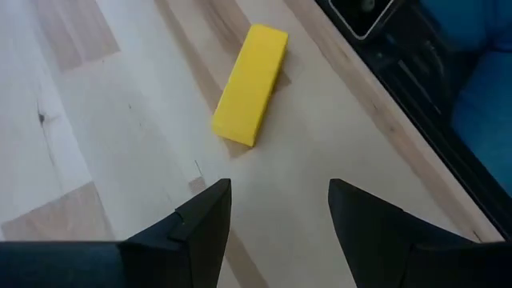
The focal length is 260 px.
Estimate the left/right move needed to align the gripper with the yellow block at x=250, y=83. left 1.5 cm
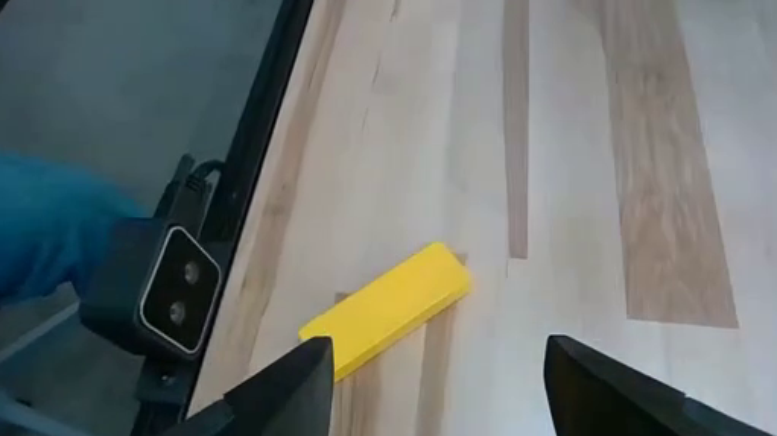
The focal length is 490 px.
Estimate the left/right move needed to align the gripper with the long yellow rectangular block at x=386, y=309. left 1.2 cm
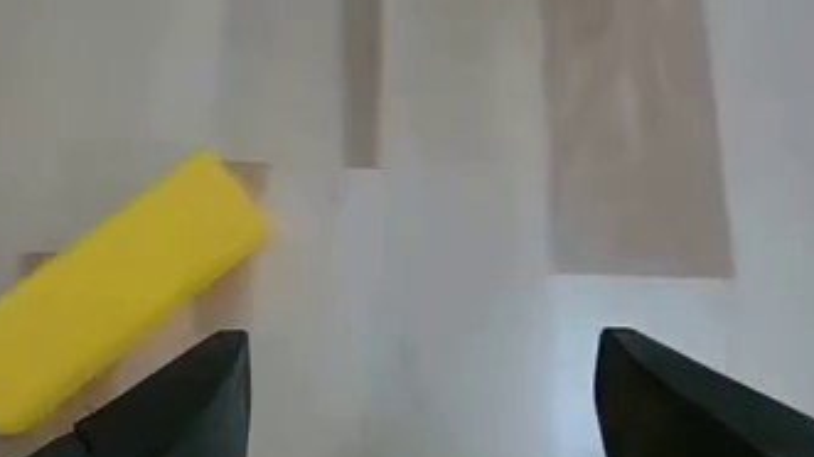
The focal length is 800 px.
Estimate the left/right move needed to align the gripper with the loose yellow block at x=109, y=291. left 6.3 cm
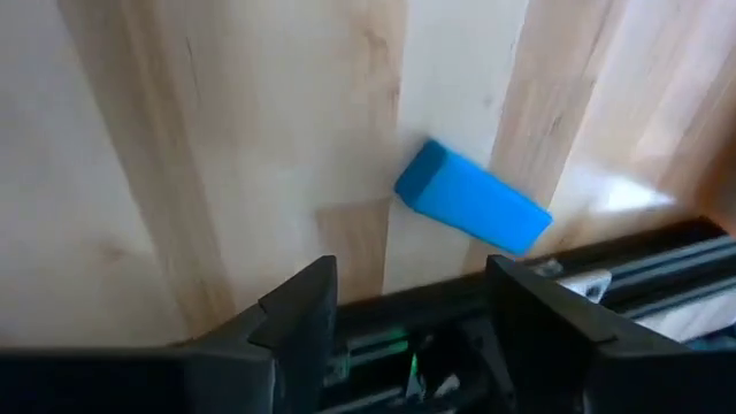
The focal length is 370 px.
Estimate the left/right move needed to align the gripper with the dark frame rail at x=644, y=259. right 14.5 cm
